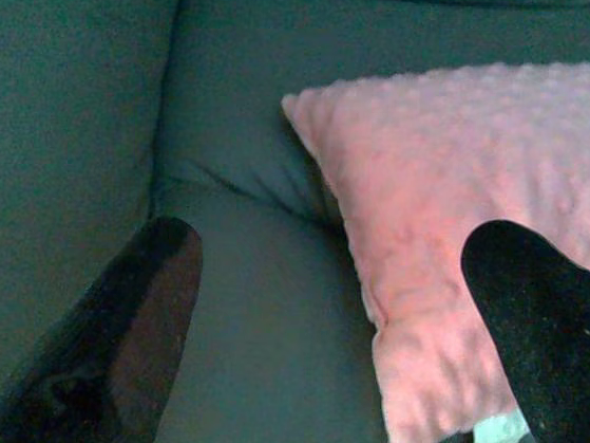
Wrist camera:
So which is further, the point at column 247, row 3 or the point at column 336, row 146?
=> The point at column 247, row 3
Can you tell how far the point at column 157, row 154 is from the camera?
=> 30.5 cm
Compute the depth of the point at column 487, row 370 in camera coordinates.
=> 21.2 cm
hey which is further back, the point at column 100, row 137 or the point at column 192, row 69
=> The point at column 192, row 69
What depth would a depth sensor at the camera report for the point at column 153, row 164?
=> 29.7 cm
